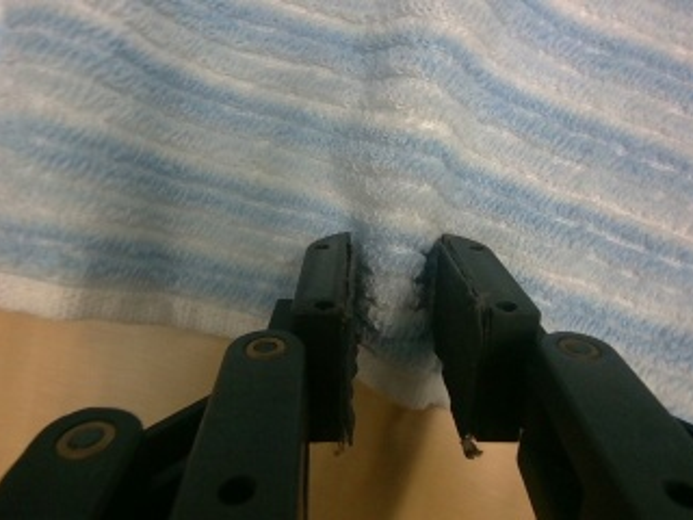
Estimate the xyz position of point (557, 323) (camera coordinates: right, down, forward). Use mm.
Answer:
(47, 14, 103)

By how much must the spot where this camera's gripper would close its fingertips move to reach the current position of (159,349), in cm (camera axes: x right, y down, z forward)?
(-5.7, 1.5, 0.4)

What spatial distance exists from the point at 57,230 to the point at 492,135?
103mm

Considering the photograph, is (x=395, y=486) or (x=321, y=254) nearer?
(x=321, y=254)

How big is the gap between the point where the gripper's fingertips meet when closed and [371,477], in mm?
48

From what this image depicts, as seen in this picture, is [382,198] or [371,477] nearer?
[382,198]

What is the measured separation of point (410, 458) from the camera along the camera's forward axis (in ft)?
0.388

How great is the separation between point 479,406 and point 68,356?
0.327 feet

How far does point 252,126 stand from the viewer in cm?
10.1

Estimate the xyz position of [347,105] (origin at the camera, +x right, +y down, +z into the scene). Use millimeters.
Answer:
(0, -33, 99)

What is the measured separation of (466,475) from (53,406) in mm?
106

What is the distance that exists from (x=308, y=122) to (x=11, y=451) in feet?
0.364

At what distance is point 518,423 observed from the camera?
0.077 m

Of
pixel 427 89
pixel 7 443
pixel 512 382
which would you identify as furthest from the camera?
pixel 7 443

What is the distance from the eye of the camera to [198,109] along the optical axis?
0.100 m

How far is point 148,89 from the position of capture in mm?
99

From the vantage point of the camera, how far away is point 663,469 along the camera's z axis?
0.049 meters

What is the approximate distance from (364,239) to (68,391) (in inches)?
3.32

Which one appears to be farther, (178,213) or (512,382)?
(178,213)

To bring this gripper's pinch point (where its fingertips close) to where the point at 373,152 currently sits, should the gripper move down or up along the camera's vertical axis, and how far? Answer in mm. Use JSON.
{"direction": "up", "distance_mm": 30}

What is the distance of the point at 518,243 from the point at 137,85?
0.091 meters

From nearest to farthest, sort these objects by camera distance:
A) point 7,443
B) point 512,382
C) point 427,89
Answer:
point 512,382, point 427,89, point 7,443

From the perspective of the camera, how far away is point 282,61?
3.94 inches

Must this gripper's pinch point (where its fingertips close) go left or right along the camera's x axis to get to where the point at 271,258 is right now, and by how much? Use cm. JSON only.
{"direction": "left", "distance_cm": 2.7}

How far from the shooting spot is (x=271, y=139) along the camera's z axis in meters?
0.102

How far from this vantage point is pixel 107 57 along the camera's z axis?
109 mm

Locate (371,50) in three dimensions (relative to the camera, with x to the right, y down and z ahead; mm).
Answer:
(5, -44, 98)
